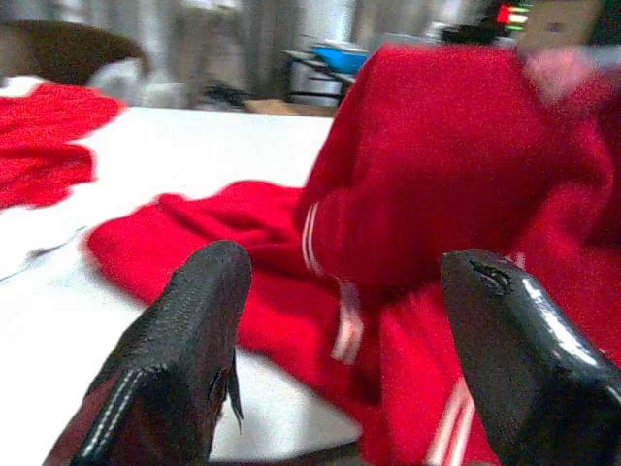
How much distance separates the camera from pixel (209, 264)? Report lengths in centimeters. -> 8.3
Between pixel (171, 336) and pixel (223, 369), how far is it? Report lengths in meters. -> 0.020
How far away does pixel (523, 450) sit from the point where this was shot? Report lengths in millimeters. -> 65
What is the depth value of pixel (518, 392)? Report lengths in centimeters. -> 6.5
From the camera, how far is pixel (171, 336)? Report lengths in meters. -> 0.062
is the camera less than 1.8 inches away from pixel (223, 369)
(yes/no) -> no
